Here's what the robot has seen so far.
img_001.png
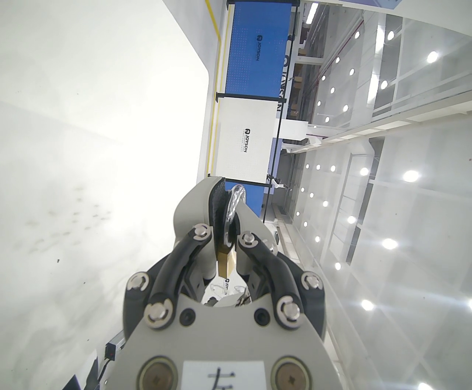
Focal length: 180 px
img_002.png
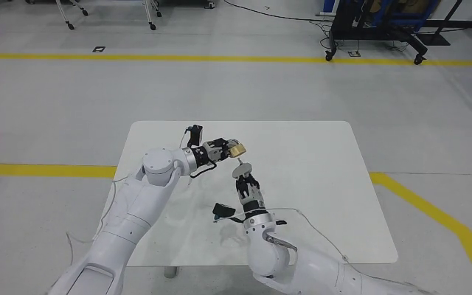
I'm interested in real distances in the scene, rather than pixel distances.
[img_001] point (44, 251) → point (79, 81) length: 0.19 m
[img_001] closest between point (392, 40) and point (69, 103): Point (69, 103)
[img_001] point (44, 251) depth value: 0.18 m
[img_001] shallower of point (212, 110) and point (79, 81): Point (79, 81)
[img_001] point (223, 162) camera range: 3.37 m
